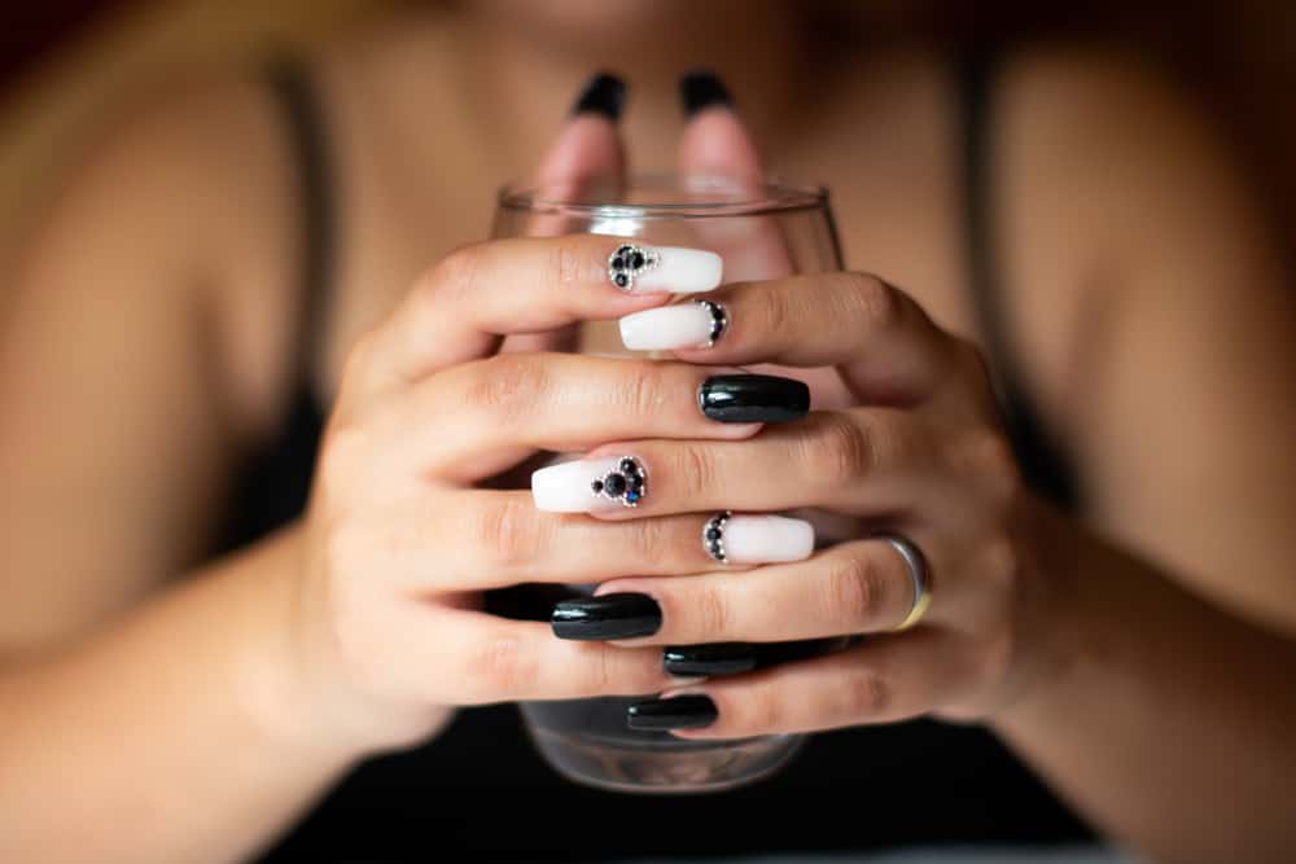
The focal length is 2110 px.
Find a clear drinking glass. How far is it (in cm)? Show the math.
Location: (747, 251)
Edge pixels: (638, 790), (690, 179)
Span in the image = sqrt((690 - 638)**2 + (790 - 179)**2) = 613 px
Actual span ~ 11.9 cm
Depth = focal length * actual span / span in the image = 2110 * 11.9 / 613 = 41.0 cm
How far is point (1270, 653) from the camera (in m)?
0.526
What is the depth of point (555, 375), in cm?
37.8
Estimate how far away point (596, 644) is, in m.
0.388
